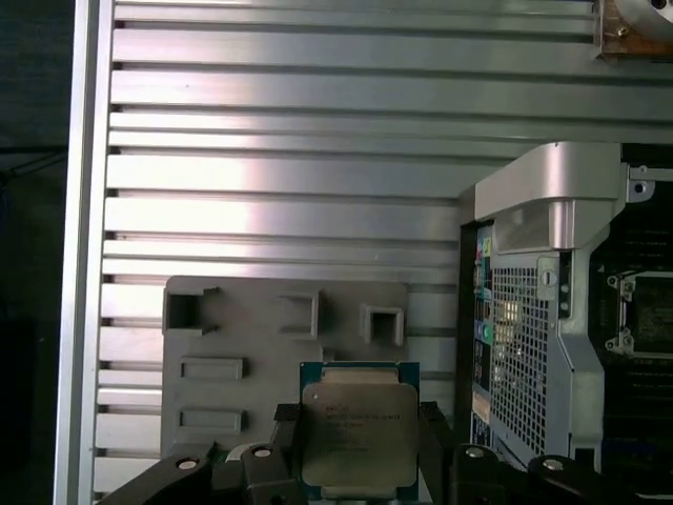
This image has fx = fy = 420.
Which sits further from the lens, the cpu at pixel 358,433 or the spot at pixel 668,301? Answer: spot at pixel 668,301
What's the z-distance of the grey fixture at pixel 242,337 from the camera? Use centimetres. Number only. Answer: 37.5
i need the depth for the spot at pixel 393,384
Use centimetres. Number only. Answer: 15.2
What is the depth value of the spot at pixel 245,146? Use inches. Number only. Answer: 15.2
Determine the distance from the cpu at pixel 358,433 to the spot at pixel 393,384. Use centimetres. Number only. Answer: 2.2
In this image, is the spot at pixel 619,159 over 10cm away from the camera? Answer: Yes.
